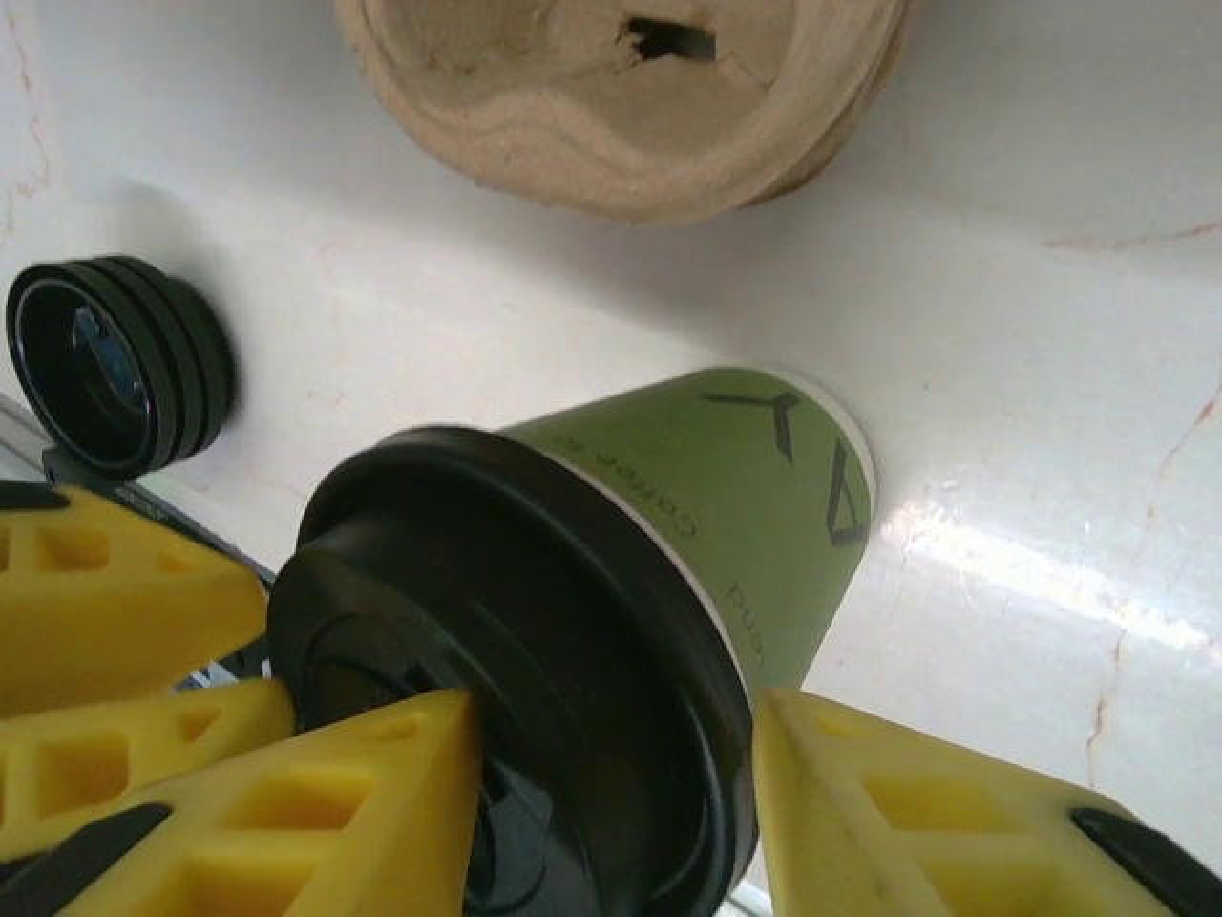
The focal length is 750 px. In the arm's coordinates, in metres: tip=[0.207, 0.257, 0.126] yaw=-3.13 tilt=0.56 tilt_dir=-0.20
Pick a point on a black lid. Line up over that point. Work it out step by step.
Black lid: pixel (461, 562)
Going straight down, the gripper lands at: (618, 726)
Error right in the image ≈ -0.021 m
Error up in the image ≈ 0.018 m
Image right, in the arm's axes = (cos(yaw), sin(yaw)) = (cos(-3.13), sin(-3.13)) = (-1.000, -0.012)
Image up, in the arm's axes = (-sin(yaw), cos(yaw)) = (0.012, -1.000)
Move = error right × image right + error up × image up = -0.021 × (-1.000, -0.012) + 0.018 × (0.012, -1.000) = (0.021, -0.018) m
Target = tip + move = (0.207, 0.257) + (0.021, -0.018) = (0.228, 0.239) m
Length of the move = √(0.021² + (-0.018)²) = 0.028 m
Already lined up (within 0.02 m)? 0.028 ≥ 0.02, so no
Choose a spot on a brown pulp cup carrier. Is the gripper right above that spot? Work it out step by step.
Brown pulp cup carrier: pixel (621, 109)
Going straight down, the gripper lands at: (618, 726)
Error right in the image ≈ -0.033 m
Error up in the image ≈ 0.075 m
Image right, in the arm's axes = (cos(yaw), sin(yaw)) = (cos(-3.13), sin(-3.13)) = (-1.000, -0.012)
Image up, in the arm's axes = (-sin(yaw), cos(yaw)) = (0.012, -1.000)
Move = error right × image right + error up × image up = -0.033 × (-1.000, -0.012) + 0.075 × (0.012, -1.000) = (0.034, -0.075) m
Target = tip + move = (0.207, 0.257) + (0.034, -0.075) = (0.241, 0.182) m
Length of the move = √(0.034² + (-0.075)²) = 0.082 m
Lined up (within 0.02 m)? 0.082 ≥ 0.02, so no
